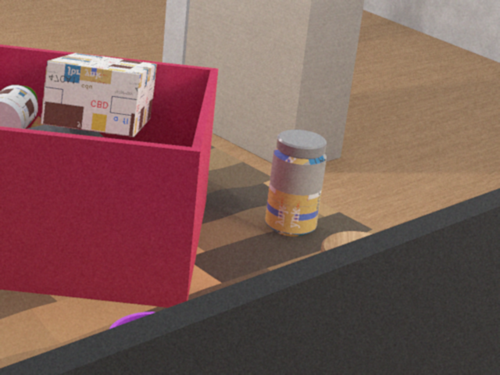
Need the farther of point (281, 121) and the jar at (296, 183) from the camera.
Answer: point (281, 121)
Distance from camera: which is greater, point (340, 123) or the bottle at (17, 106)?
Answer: point (340, 123)
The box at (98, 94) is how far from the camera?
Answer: around 993 mm
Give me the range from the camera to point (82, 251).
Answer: around 975 mm
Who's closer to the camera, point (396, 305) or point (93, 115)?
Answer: point (396, 305)
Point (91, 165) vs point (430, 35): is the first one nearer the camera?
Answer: yes
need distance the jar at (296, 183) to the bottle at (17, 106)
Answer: around 318 mm
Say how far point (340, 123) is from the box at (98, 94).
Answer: around 2160 mm
